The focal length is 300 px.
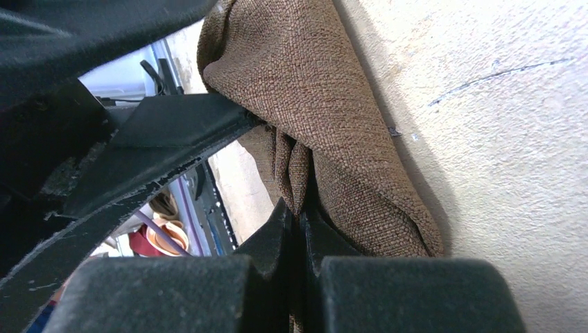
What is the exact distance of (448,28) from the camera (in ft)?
0.258

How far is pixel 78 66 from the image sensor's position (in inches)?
2.79

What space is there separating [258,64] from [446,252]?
0.086 m

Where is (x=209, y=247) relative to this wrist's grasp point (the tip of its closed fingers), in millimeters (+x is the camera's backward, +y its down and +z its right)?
(-270, 90, -125)

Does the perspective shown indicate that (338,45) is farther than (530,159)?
Yes

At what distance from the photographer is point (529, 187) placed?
0.232 ft

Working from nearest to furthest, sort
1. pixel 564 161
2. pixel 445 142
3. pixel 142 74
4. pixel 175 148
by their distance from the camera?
pixel 564 161, pixel 445 142, pixel 175 148, pixel 142 74

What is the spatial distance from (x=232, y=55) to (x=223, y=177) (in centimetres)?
20.3

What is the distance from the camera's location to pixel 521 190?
0.237 feet

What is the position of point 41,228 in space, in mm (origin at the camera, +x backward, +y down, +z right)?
(-101, 19, -88)

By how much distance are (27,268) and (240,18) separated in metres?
0.112

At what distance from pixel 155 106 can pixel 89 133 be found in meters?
0.032

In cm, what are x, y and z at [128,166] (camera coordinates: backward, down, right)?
(-11.2, -0.2, -6.4)

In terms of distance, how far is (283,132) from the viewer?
112 millimetres

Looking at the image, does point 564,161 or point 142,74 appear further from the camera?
point 142,74

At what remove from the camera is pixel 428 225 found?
89 mm

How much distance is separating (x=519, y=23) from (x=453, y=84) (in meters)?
0.019

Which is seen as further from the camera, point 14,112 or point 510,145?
point 14,112

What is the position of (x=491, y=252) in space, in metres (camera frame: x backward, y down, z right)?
(-0.082, 0.022, 0.053)

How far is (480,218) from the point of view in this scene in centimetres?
8.3

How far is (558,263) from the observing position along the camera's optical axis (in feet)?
0.226

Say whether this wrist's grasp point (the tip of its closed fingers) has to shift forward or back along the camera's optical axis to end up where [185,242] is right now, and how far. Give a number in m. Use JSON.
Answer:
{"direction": "forward", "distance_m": 0.445}

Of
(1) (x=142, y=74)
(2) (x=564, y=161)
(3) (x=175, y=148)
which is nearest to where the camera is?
(2) (x=564, y=161)

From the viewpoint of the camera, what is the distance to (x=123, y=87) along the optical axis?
660 millimetres

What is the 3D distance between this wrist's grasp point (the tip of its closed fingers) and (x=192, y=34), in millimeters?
231

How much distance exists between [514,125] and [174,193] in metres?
0.622

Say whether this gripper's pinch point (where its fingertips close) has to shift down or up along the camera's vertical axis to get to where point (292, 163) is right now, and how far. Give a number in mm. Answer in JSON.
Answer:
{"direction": "up", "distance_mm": 18}
